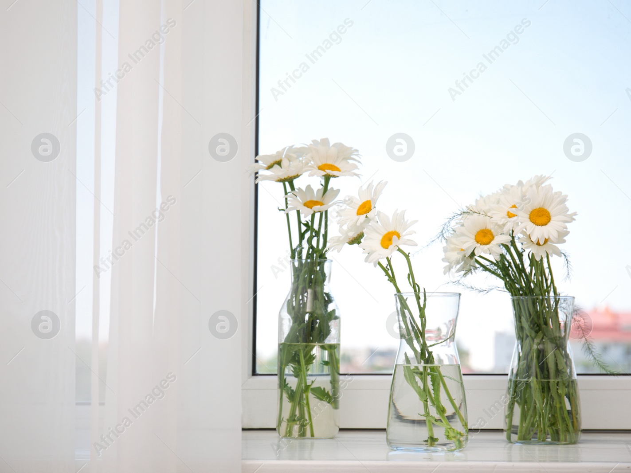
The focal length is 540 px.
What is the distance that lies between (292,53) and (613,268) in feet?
2.63

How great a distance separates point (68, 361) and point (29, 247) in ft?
0.57

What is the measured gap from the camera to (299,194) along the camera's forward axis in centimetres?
93

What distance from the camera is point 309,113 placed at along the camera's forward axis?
1146 millimetres

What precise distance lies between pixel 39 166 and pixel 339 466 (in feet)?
2.06

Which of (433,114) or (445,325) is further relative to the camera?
(433,114)

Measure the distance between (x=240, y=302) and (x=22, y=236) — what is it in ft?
1.08

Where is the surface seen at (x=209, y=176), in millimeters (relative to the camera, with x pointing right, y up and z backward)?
(-162, 91, -824)

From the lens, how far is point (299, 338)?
92 cm

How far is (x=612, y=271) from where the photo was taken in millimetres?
1114

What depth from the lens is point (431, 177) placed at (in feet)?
3.72

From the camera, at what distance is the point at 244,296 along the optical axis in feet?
3.42

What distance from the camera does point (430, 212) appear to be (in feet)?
3.68

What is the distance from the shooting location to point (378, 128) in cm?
114

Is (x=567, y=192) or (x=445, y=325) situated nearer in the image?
(x=445, y=325)

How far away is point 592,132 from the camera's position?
1.14m

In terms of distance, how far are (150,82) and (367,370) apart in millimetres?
684

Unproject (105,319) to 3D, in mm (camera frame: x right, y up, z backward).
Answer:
(-301, -119, -773)

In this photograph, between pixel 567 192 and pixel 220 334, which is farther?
pixel 567 192

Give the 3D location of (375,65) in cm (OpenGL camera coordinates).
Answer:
(13, 36, -115)

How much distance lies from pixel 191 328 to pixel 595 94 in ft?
3.13
